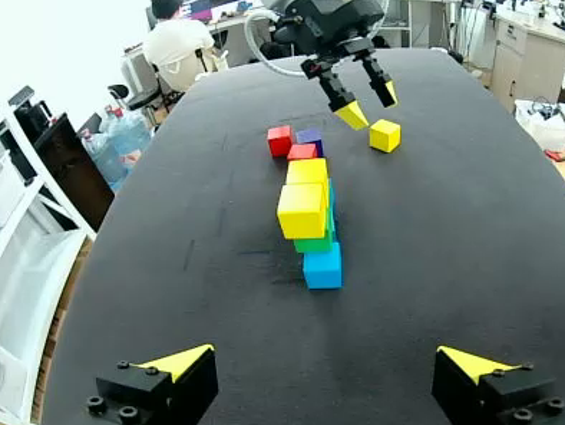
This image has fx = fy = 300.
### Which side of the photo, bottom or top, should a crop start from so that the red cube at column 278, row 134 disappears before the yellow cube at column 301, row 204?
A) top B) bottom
A

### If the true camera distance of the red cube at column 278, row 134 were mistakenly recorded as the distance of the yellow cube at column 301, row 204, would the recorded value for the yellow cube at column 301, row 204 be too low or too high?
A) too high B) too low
A

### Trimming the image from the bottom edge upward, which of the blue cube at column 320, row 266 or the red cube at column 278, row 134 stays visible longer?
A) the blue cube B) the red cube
B

